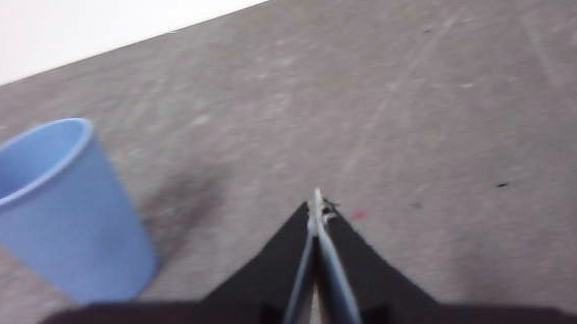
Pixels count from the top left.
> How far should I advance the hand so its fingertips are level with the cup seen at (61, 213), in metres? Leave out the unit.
0.102
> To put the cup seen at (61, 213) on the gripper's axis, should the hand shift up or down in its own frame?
down
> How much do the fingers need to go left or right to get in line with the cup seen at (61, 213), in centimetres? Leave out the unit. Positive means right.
-13.7
